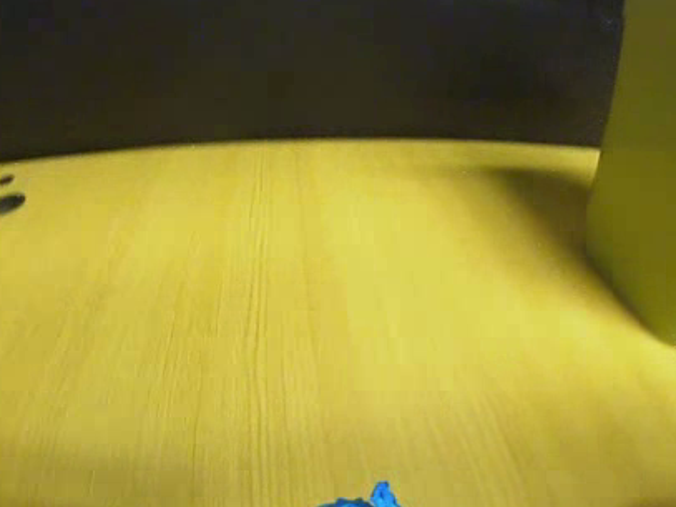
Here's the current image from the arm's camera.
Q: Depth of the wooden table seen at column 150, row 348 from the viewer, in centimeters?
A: 31.7 cm
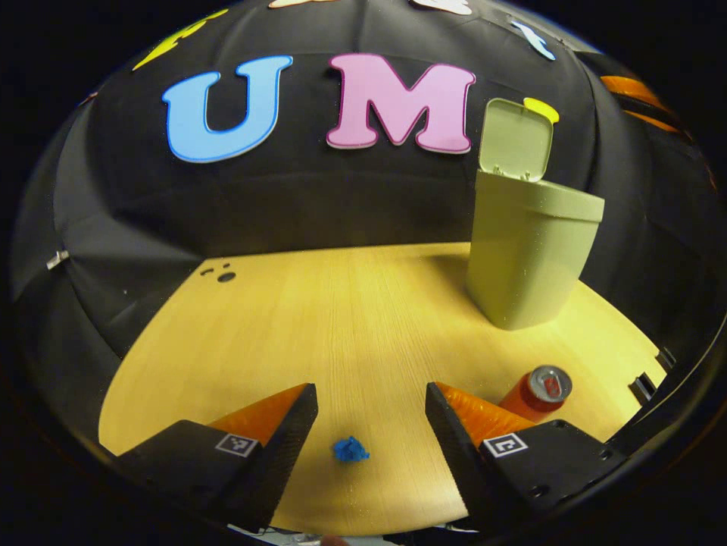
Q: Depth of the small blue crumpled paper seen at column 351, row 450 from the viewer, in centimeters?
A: 20.1 cm
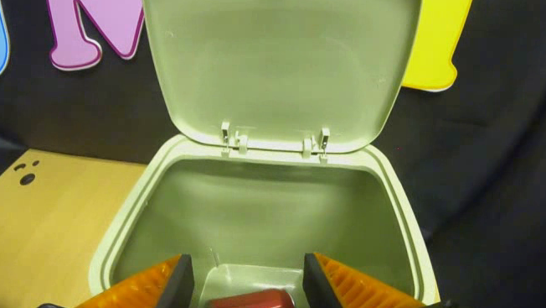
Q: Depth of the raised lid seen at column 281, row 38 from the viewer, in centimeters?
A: 16.8 cm
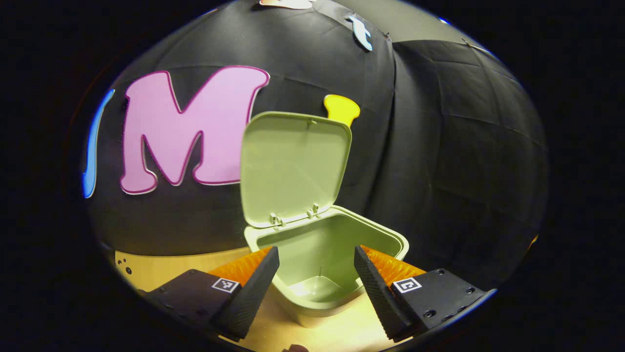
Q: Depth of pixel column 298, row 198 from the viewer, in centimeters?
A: 24.9 cm
